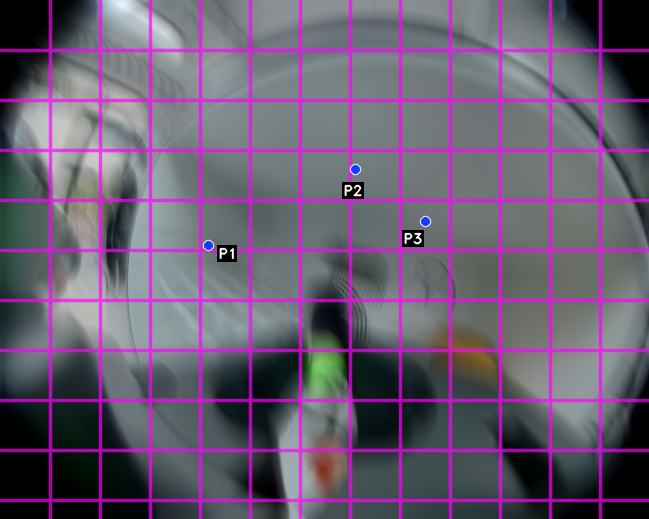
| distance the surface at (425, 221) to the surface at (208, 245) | 25.2cm |
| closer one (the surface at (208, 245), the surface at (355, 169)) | the surface at (355, 169) |
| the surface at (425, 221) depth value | 11.9cm |
